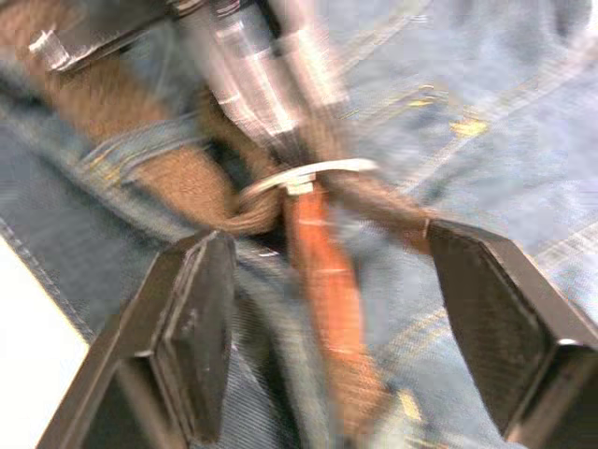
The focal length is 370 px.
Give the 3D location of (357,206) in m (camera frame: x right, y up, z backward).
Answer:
(0.018, 0.005, -0.118)

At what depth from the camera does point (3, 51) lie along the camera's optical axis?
0.129 m

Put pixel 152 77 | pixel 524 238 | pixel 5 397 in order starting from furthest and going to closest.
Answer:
pixel 524 238 > pixel 152 77 > pixel 5 397

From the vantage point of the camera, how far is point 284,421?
131 millimetres

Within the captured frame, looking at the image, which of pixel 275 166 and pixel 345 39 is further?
pixel 345 39

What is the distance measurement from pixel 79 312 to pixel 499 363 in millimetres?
139

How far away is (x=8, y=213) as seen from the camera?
140 mm

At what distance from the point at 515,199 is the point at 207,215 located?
17.2 centimetres

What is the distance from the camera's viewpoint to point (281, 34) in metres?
0.122

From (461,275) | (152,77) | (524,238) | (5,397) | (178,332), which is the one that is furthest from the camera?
(524,238)

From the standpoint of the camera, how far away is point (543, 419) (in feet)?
0.203

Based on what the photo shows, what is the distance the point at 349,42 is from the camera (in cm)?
21.6

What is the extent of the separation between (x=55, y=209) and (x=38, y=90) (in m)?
0.046

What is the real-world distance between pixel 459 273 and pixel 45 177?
0.156m

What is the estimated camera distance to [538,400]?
0.062m

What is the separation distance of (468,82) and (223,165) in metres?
0.166

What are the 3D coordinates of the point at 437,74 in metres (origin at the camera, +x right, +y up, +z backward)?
(0.083, 0.090, -0.222)

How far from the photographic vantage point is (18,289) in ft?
0.443

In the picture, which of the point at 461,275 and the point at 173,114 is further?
the point at 173,114

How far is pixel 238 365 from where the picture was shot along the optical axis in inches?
5.22

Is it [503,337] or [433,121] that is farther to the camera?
[433,121]

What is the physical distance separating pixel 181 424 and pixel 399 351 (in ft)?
0.376

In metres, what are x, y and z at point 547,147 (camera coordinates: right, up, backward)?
(0.152, 0.046, -0.225)
